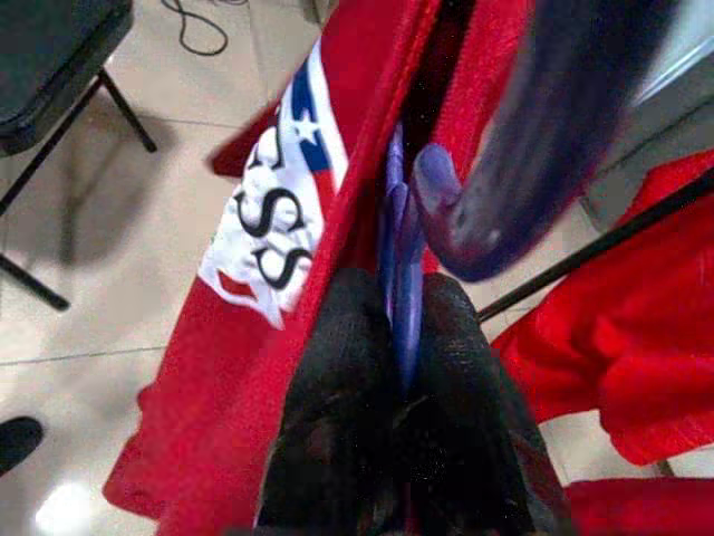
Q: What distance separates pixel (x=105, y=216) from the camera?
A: Looks like 90 cm.
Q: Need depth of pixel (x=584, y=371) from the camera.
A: Roughly 59 cm from the viewpoint.
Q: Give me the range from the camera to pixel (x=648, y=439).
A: Maybe 44 cm.
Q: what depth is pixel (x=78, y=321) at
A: About 80 cm.
